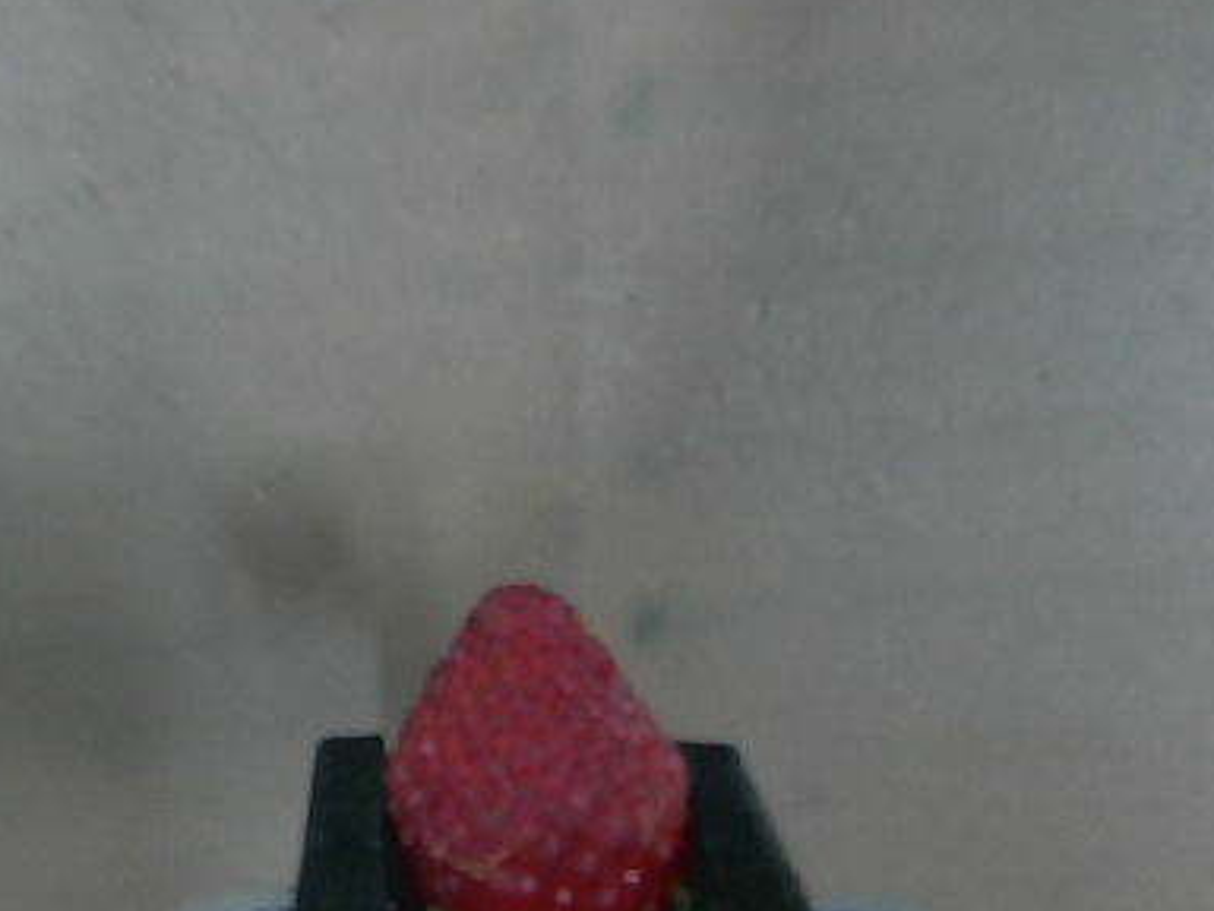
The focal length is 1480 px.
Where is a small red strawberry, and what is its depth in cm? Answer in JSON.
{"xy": [542, 776], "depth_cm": 13.5}
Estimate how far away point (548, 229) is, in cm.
15.7
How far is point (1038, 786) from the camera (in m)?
0.18
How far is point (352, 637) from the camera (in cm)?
16.8
